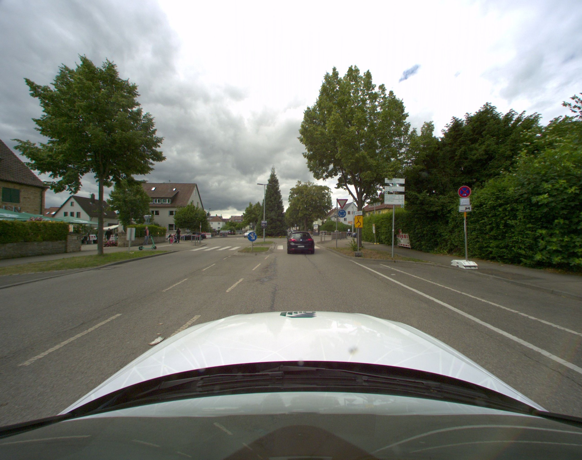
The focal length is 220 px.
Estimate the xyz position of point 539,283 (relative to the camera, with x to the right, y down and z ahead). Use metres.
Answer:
(6.12, 1.36, 5.46)

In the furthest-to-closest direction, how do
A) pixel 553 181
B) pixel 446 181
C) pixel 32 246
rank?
1. pixel 32 246
2. pixel 446 181
3. pixel 553 181

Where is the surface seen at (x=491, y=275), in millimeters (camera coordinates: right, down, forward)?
(5914, 1393, 6554)

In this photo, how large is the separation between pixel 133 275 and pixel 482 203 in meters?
13.9

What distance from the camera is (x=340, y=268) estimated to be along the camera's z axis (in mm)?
8431

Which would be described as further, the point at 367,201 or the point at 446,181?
the point at 367,201

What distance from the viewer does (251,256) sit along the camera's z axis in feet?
39.8

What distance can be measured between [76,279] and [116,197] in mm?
41429

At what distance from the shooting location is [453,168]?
11.8m

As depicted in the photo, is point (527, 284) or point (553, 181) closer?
point (527, 284)

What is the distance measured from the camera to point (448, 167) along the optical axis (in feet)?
38.6

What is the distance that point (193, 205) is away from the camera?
4659 centimetres

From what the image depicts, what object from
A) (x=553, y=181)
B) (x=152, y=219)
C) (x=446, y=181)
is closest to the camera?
(x=553, y=181)

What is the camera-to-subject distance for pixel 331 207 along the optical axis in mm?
62995

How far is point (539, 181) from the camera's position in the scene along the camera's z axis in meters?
6.73

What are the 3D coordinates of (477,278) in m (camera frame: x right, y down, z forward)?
(5.48, 1.47, 6.53)

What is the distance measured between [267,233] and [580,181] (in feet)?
110

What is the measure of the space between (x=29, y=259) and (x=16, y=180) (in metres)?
19.8

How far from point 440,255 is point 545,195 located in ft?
17.2

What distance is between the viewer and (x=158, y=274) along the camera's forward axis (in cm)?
789

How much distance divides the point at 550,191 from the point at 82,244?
24.6 meters

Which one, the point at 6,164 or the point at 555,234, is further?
the point at 6,164

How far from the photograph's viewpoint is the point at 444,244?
39.8 ft
